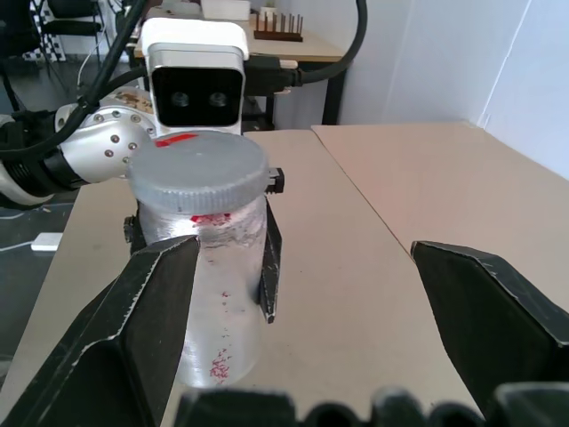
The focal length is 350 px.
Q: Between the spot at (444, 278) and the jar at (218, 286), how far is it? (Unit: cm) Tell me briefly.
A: 8.5 centimetres or so.
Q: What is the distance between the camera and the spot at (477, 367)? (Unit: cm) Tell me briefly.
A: Approximately 7.5 centimetres.
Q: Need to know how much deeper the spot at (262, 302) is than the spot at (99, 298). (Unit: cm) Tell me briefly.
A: I'd say 9.7 centimetres.
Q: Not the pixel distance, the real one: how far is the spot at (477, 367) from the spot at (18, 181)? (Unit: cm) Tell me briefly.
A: Approximately 29.9 centimetres.
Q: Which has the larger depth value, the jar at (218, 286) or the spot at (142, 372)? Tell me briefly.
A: I'd go with the jar at (218, 286).
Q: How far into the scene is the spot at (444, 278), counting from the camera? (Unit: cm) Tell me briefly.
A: I'd estimate 8.7 centimetres.
